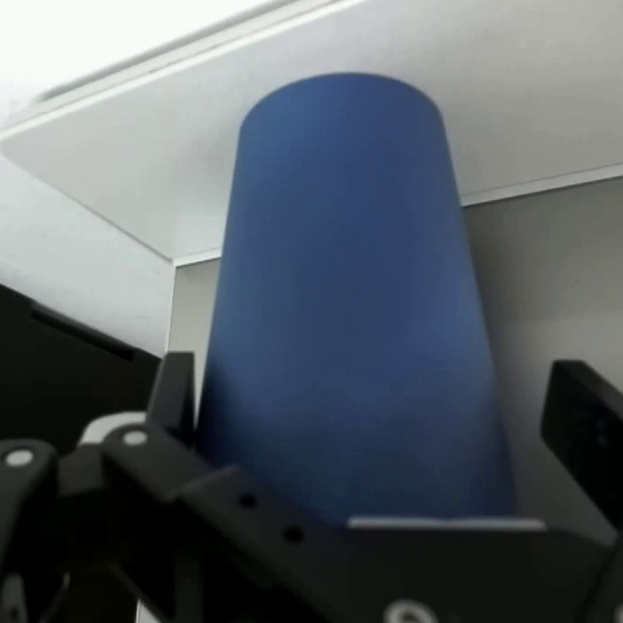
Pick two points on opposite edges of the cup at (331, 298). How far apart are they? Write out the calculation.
True span ≈ 6.2 cm
Edges: (216, 303), (477, 293)
Span in pixels = √((477 - 216)² + (303 - 293)²) = 261 px
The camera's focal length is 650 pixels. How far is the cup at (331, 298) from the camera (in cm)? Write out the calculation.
Depth = focal length × true span / span in pixels = 650 × 6.2 / 261 = 15.4 cm
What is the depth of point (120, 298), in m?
0.37
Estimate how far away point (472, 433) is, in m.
0.13
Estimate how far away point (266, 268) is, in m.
0.15
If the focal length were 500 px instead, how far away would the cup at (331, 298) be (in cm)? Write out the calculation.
Depth = focal length × true span / span in pixels = 500 × 6.2 / 261 = 11.9 cm
